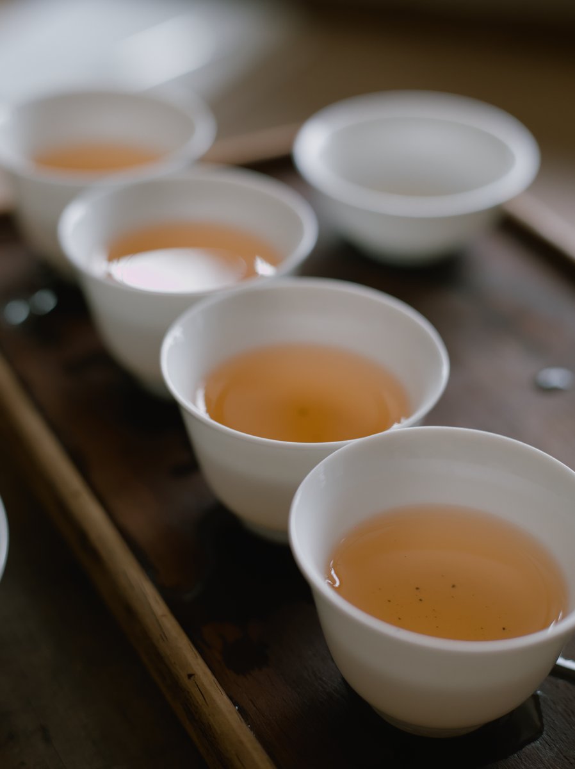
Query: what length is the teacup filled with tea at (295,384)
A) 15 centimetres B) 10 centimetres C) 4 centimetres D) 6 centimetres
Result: D
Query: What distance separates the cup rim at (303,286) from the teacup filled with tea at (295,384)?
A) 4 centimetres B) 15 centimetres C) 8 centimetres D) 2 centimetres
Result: D
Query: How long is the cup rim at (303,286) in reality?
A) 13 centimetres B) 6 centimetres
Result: B
